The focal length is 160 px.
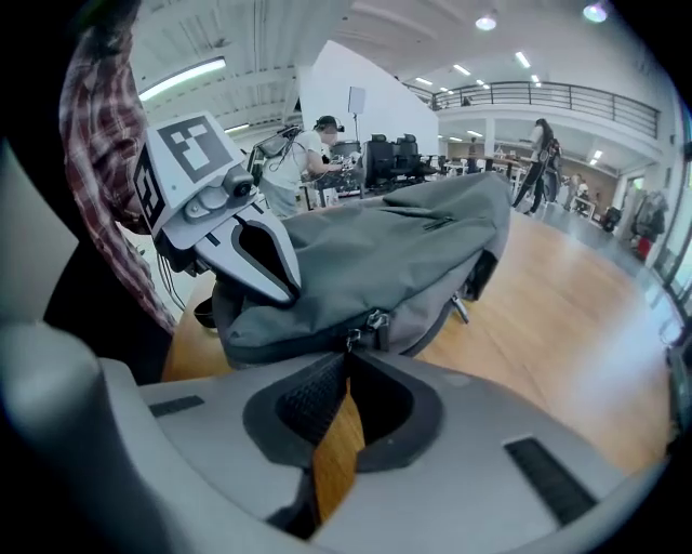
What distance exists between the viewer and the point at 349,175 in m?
1.49

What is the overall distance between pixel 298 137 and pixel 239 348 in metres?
1.62

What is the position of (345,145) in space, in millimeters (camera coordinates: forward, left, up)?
(2458, 70, 2197)

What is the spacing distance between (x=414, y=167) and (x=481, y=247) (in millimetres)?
3493

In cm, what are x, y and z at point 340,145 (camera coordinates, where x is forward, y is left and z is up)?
(245.2, 16.4, 219.3)

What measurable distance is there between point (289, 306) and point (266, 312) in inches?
0.85

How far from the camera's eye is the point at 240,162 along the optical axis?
4.56 inches

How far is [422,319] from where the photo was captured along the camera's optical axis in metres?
0.12

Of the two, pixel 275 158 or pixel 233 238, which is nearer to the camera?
pixel 233 238

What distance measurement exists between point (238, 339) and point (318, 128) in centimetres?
183.3

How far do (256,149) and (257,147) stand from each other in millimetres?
25

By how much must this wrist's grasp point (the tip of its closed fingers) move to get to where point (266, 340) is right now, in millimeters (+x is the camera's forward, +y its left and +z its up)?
(6, 57, -1)

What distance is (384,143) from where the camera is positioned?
8.941ft

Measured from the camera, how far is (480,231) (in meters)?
0.13

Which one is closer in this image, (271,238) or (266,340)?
(266,340)

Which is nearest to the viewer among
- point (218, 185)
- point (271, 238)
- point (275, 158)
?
point (218, 185)

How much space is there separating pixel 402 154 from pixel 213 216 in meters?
3.82

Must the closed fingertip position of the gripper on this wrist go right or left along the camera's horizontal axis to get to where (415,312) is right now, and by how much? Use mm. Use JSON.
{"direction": "right", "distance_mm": 57}

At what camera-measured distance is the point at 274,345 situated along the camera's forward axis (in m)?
0.11

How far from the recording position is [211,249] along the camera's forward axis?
10.9 centimetres

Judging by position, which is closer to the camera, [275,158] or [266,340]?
[266,340]

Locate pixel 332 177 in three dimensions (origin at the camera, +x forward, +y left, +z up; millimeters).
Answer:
(1446, 163, 891)

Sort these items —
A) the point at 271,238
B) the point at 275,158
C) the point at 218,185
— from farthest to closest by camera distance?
the point at 275,158, the point at 271,238, the point at 218,185

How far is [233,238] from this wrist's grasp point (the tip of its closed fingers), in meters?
0.13

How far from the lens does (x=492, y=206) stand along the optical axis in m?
0.14

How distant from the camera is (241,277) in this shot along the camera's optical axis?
123 millimetres
